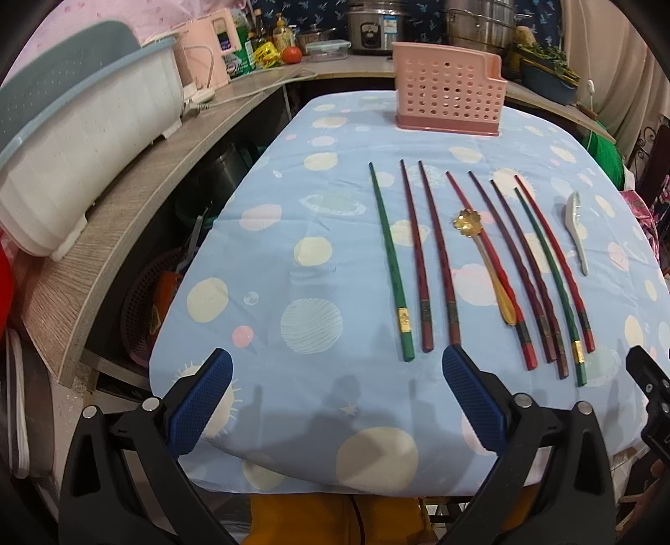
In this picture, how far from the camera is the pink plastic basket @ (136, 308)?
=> 45.2 cm
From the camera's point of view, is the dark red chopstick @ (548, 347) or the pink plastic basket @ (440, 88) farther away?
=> the pink plastic basket
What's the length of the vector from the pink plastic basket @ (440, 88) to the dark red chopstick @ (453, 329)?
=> 33.9 cm
